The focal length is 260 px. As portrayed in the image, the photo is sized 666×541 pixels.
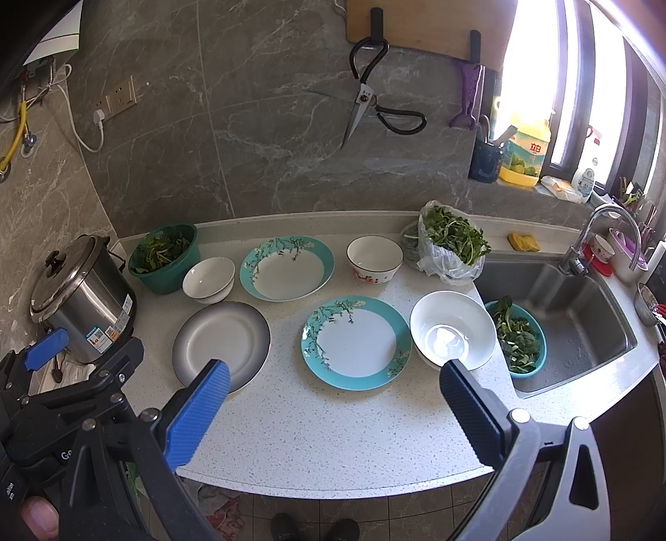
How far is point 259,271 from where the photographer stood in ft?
1.788

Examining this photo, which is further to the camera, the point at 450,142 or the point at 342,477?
the point at 450,142

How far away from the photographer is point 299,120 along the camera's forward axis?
43.2 cm

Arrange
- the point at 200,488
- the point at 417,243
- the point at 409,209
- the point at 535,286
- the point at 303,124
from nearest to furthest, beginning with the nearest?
the point at 200,488, the point at 303,124, the point at 417,243, the point at 409,209, the point at 535,286

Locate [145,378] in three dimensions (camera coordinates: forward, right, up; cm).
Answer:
(36.7, -36.3, -17.4)

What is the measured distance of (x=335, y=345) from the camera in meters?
0.419

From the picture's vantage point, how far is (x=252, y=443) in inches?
12.15

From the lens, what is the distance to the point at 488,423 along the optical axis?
62 mm

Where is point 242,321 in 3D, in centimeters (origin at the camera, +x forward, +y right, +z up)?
(45.7, -17.2, -6.3)

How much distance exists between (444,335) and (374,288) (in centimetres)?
17.0

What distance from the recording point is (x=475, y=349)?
1.241ft

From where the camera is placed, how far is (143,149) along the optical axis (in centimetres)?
42.2

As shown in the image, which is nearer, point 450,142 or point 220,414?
point 220,414

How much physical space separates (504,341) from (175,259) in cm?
85.8

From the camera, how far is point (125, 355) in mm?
108

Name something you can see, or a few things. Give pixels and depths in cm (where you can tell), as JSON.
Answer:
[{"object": "speckled white worktop", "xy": [333, 425], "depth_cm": 33.1}, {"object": "small white bowl", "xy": [208, 278], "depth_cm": 50.0}, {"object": "wide white bowl", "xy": [453, 335], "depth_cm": 42.5}, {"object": "flower-patterned bowl", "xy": [375, 258], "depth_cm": 53.5}, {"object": "steel cooker", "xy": [81, 301]}, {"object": "grey-rimmed plate", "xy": [222, 341], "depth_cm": 42.6}]

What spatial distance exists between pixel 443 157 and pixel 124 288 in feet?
2.530

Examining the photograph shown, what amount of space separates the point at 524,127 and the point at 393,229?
475mm
